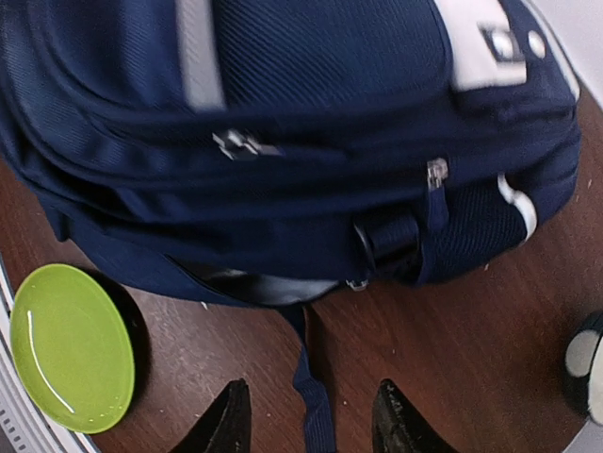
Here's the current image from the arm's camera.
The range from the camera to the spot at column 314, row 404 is 21.8 cm.
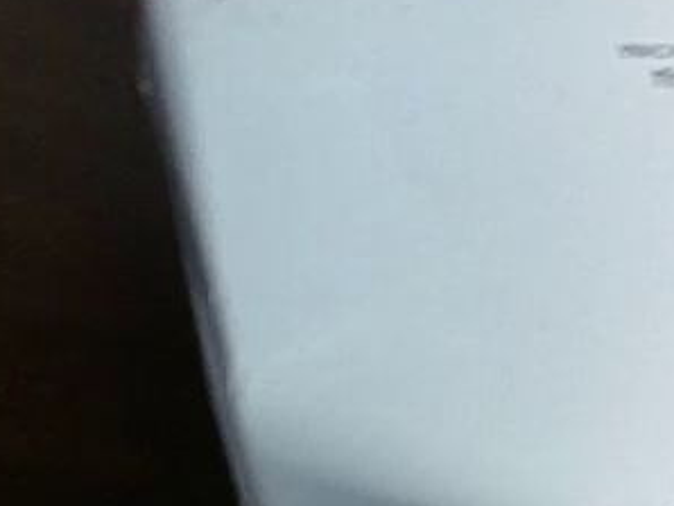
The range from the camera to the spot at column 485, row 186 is 9.3 cm.
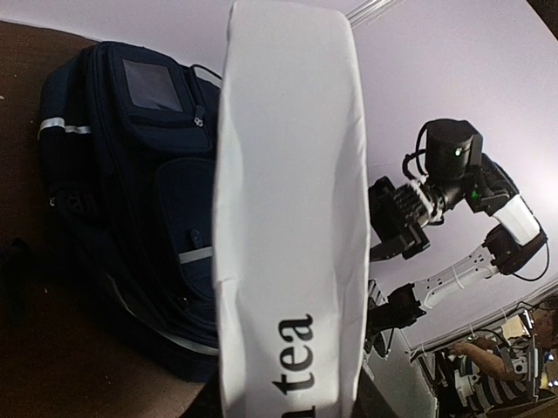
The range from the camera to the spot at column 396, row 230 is 33.7 cm.
